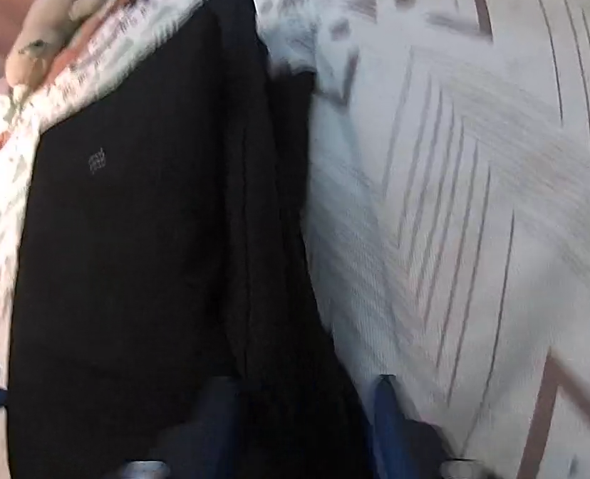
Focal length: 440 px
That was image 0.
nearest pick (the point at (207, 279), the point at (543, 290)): the point at (543, 290)
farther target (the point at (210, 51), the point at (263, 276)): the point at (210, 51)
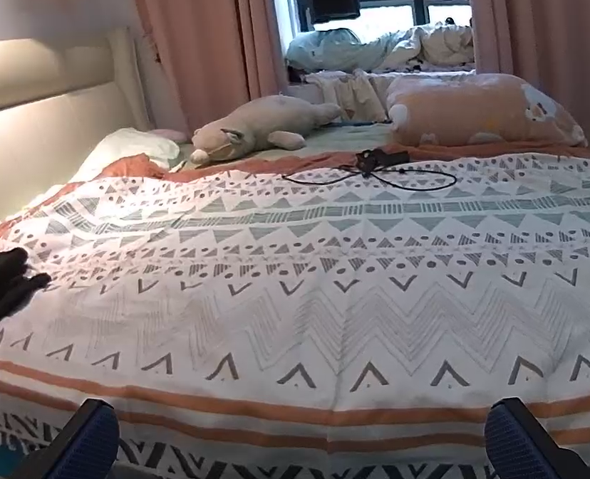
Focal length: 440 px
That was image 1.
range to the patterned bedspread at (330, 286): 58.5 cm
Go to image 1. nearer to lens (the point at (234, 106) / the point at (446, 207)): the point at (446, 207)
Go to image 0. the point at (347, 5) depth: 26.2 cm
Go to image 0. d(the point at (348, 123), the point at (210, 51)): 9.5 cm
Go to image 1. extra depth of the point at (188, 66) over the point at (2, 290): 128.1 cm
